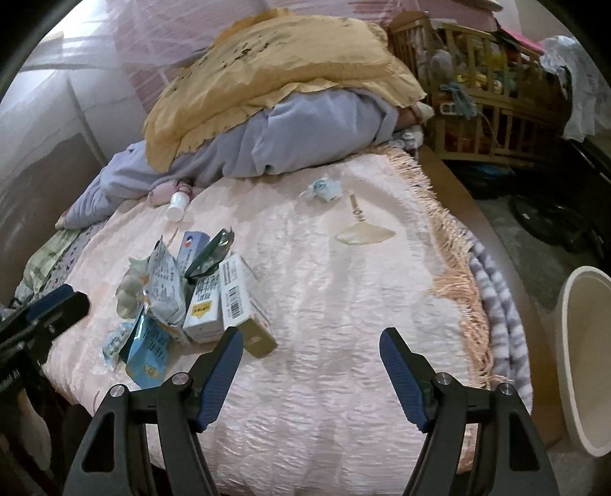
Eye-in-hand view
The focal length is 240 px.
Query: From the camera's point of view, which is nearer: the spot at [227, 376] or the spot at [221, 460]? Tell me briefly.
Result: The spot at [227, 376], it seems.
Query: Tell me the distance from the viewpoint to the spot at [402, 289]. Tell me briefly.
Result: 21.2 cm.
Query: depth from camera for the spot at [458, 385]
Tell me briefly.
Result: 6.5 cm or so.
